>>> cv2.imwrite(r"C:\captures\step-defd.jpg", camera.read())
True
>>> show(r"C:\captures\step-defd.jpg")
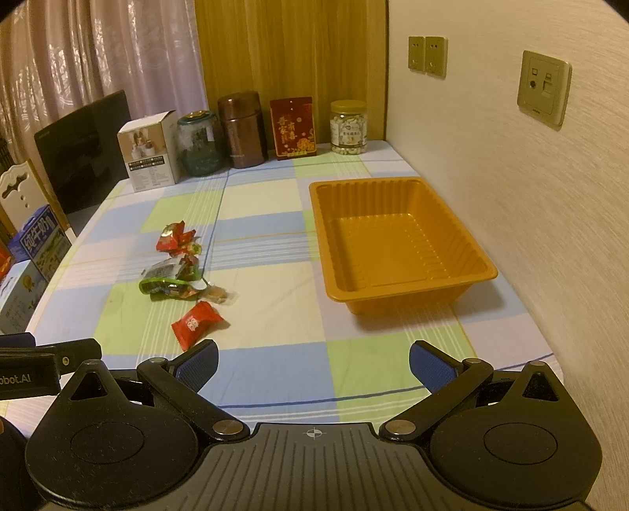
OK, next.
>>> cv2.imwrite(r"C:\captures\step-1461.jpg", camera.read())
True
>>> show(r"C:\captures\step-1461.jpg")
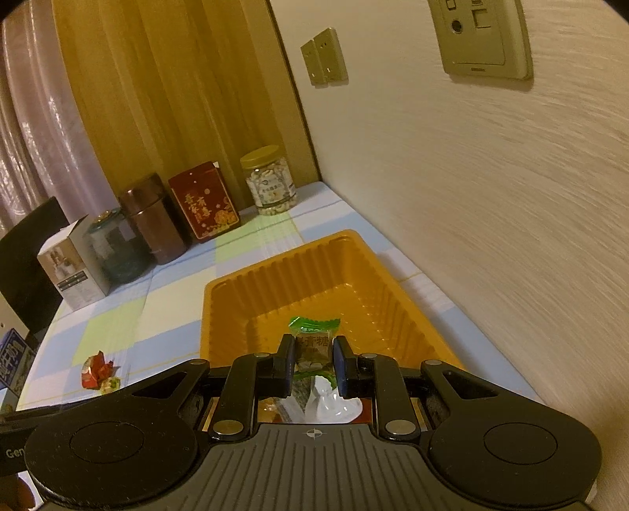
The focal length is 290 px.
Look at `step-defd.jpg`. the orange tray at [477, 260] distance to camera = 33.9cm
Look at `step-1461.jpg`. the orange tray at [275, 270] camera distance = 37.9cm
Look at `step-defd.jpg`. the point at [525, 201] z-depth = 32.1cm
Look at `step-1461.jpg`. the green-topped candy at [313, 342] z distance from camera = 13.6cm
